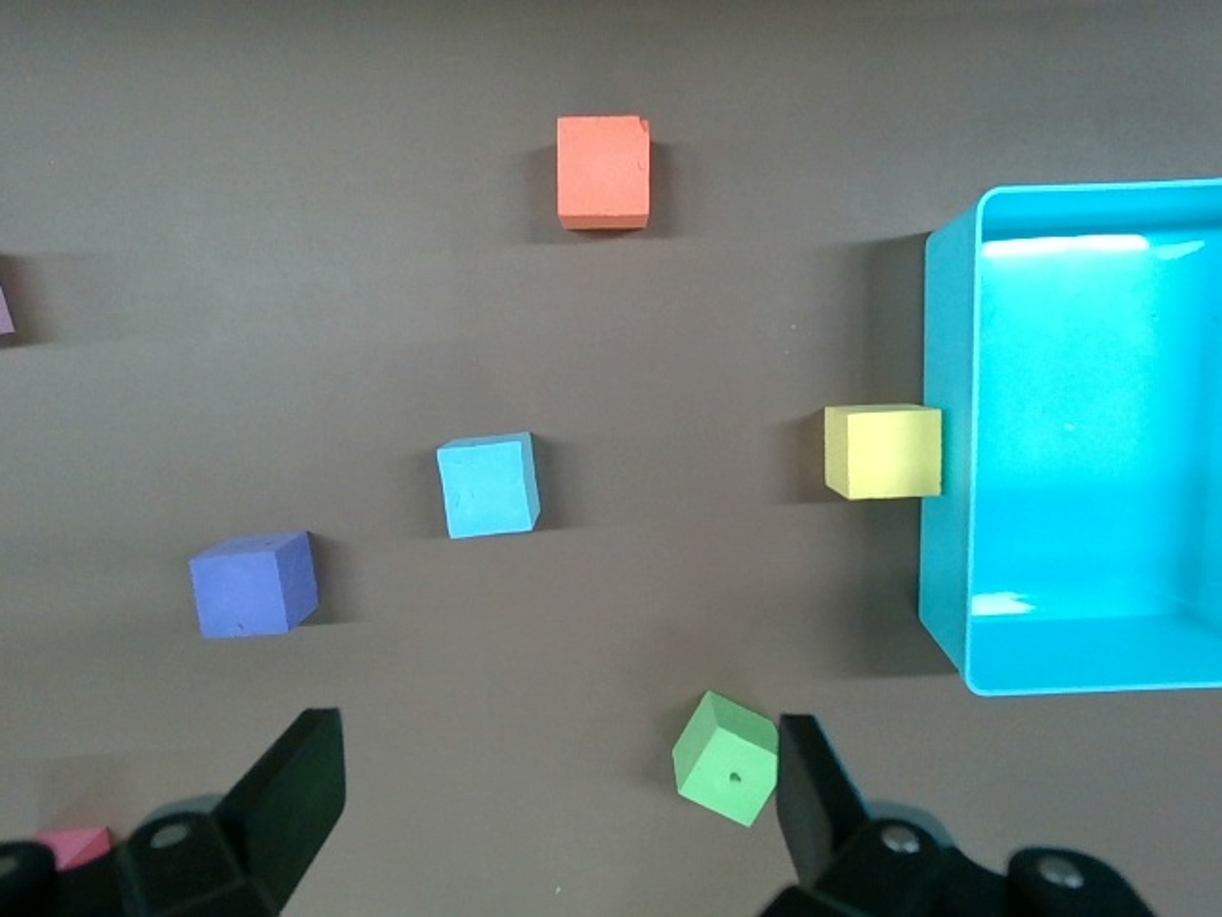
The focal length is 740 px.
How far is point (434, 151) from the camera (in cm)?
52.6
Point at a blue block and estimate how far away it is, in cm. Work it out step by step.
Position in the image: (256, 591)
Opposite edges: (247, 538), (262, 634)
Span in pixels = √((262 - 247)² + (634 - 538)²) = 97 px
Actual span ≈ 7.0 cm
Depth = focal length × actual span / span in pixels = 740 × 7.0 / 97 = 53.4 cm
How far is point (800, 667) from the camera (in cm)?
58.3
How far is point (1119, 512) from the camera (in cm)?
56.0
